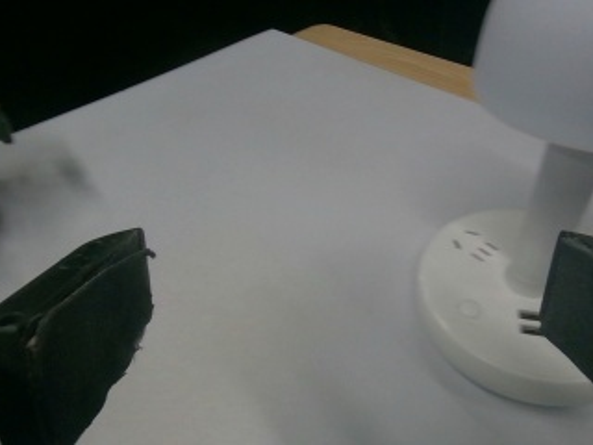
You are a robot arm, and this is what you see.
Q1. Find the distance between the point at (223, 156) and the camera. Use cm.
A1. 39.9 centimetres

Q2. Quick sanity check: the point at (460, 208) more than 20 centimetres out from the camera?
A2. Yes

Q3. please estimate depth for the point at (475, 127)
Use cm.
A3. 37.3 centimetres

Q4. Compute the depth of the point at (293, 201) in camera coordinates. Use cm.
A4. 33.7 centimetres

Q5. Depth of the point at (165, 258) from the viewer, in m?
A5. 0.312 metres

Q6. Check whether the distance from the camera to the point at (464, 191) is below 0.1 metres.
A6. No

